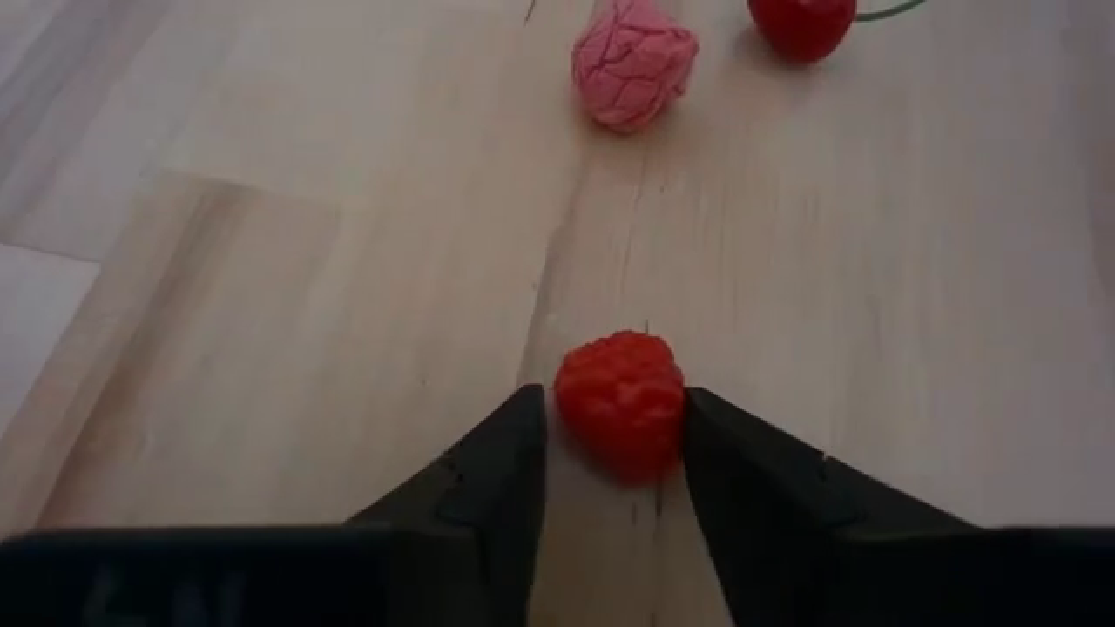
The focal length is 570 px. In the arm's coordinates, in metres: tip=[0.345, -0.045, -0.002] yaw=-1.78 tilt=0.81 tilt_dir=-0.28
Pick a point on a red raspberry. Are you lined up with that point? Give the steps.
Red raspberry: pixel (621, 401)
Where the gripper would land if lowered vertically: (613, 417)
Gap right in the image ≈ 0.000 m
Gap up in the image ≈ 0.000 m
Image right, in the arm's axes = (cos(yaw), sin(yaw)) = (cos(-1.78), sin(-1.78)) = (-0.208, -0.978)
Image up, in the arm's axes = (-sin(yaw), cos(yaw)) = (0.978, -0.208)
Move = gap right * image right + gap up * image up = 0.000 * (-0.208, -0.978) + 0.000 * (0.978, -0.208) = (0.000, 0.000) m
New position = tip + move = (0.345, -0.045) + (0.000, 0.000) = (0.345, -0.045) m
Distance to move = sqrt(0.000^2 + 0.000^2) = 0.000 m
Lined up (within 0.02 m)? 0.000 < 0.02, so yes
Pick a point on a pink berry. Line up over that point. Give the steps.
Pink berry: pixel (635, 65)
Where the gripper would land if lowered vertically: (613, 417)
Gap right in the image ≈ 0.005 m
Gap up in the image ≈ 0.074 m
Image right, in the arm's axes = (cos(yaw), sin(yaw)) = (cos(-1.78), sin(-1.78)) = (-0.208, -0.978)
Image up, in the arm's axes = (-sin(yaw), cos(yaw)) = (0.978, -0.208)
Move = gap right * image right + gap up * image up = 0.005 * (-0.208, -0.978) + 0.074 * (0.978, -0.208) = (0.071, -0.020) m
New position = tip + move = (0.345, -0.045) + (0.071, -0.020) = (0.416, -0.065) m
Distance to move = sqrt(0.071^2 + (-0.020)^2) = 0.074 m
Lined up to begin with (within 0.02 m)? 0.074 >= 0.02, so no
